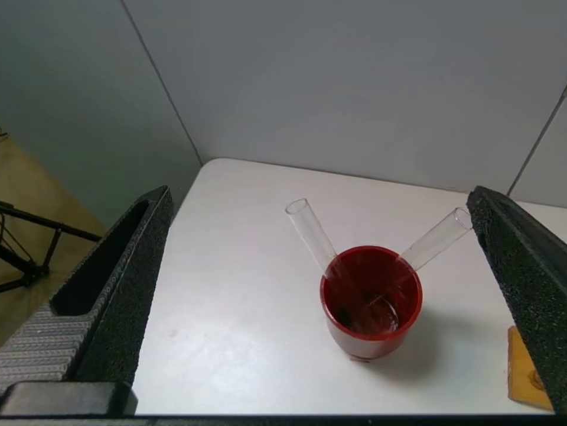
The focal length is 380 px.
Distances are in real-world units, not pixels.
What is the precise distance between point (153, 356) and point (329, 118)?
1.048 ft

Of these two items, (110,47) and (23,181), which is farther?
(23,181)

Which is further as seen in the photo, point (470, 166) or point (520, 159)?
point (470, 166)

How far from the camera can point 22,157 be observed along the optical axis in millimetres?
1944

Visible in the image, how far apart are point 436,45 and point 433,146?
12.1cm

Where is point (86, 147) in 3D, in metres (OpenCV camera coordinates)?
(-0.342, -0.114, 0.664)

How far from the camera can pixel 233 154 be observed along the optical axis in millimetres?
542

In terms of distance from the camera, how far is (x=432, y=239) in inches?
10.98

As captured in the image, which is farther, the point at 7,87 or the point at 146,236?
the point at 7,87

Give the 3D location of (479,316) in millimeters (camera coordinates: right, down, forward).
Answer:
(195, 102, 374)

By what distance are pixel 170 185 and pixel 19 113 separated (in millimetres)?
270

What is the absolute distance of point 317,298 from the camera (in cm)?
41.2

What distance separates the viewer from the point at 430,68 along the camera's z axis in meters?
0.335

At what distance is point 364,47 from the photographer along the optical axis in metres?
0.338

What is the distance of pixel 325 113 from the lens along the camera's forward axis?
0.422 m

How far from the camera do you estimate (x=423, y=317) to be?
15.04 inches

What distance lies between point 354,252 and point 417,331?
118 mm
